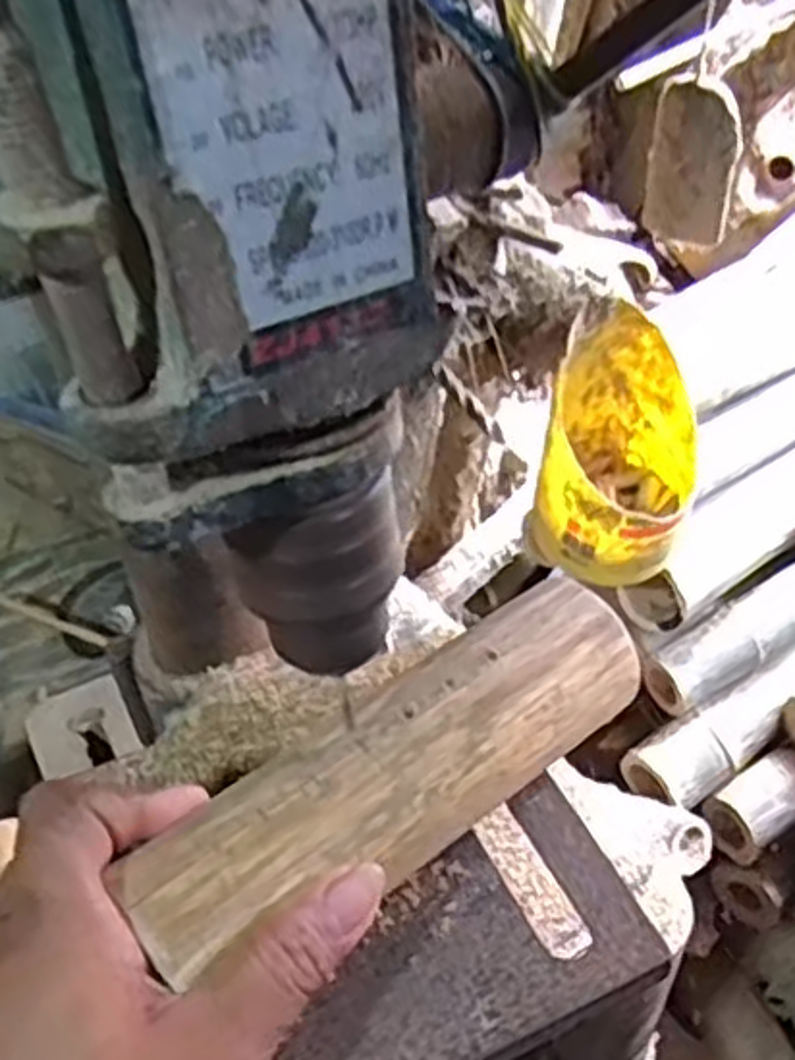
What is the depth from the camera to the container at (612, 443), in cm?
63.4
